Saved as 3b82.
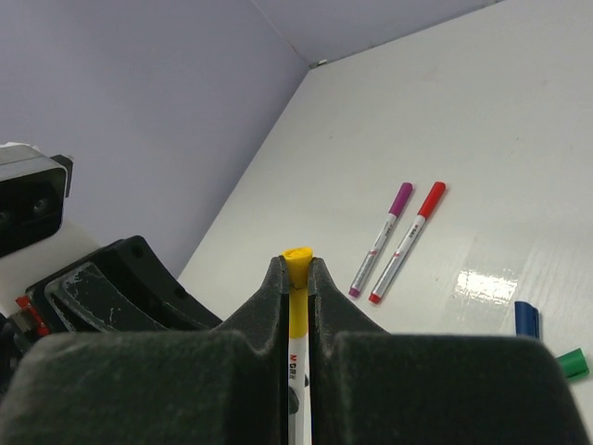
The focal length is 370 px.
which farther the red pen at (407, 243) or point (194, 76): point (194, 76)
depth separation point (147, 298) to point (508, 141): 17.4 centimetres
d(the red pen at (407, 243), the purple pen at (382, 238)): 3.4 centimetres
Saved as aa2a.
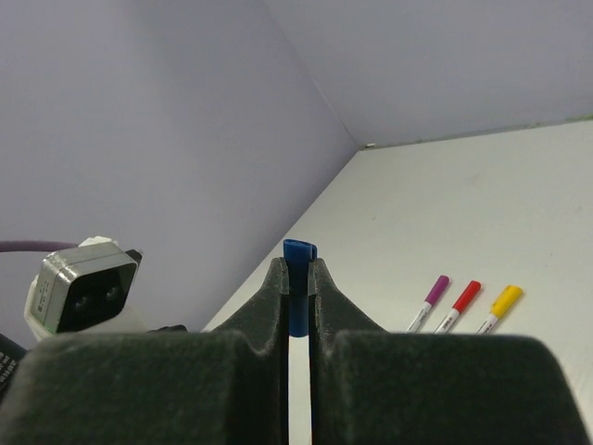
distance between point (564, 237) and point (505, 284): 8.2 centimetres
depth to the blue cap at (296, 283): 11.4 centimetres
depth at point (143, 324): 21.9 centimetres
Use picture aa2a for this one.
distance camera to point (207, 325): 77.0 centimetres
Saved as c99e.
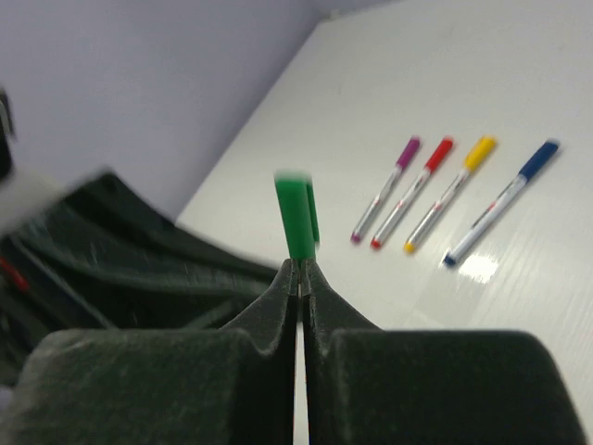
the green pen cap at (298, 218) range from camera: 14.1 centimetres
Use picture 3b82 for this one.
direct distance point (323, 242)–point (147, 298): 30.6 centimetres
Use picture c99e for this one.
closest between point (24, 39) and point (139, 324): point (139, 324)
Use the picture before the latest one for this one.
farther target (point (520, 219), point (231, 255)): point (231, 255)
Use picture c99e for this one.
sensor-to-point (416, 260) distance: 34.5 centimetres
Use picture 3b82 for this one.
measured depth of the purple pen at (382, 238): 39.5 centimetres
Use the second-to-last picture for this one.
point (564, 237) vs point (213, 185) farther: point (213, 185)
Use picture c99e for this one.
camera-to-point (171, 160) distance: 72.5 centimetres
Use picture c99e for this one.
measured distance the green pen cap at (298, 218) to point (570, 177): 27.5 centimetres
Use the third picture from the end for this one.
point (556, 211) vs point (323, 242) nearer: point (556, 211)
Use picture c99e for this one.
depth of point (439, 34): 51.2 centimetres
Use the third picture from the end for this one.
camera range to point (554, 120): 33.5 centimetres
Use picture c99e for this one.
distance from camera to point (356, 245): 40.1 centimetres
